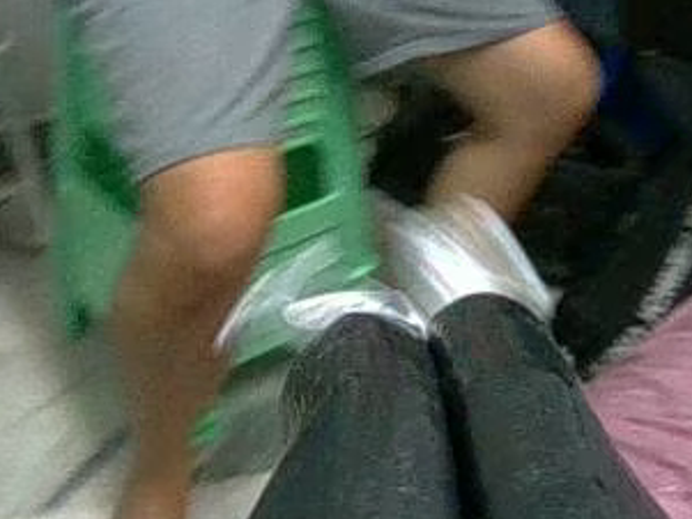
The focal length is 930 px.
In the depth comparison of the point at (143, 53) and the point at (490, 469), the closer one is the point at (490, 469).
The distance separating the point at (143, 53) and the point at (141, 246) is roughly 6.4 inches.
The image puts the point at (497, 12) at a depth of 37.2 inches.
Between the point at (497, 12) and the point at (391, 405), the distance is 36.3 inches.
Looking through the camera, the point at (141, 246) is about 31.7 inches away.
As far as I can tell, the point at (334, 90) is 40.8 inches from the camera.
